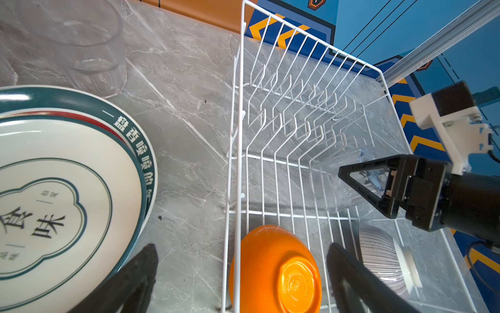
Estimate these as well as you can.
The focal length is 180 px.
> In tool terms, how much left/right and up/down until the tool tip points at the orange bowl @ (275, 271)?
3.5 cm right and 9.4 cm down.
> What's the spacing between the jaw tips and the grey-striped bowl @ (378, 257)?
26.5 cm.
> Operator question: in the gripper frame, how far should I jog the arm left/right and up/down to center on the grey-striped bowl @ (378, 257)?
19.6 cm right and 14.9 cm down.
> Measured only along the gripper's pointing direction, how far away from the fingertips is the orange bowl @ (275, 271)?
4.9 cm.
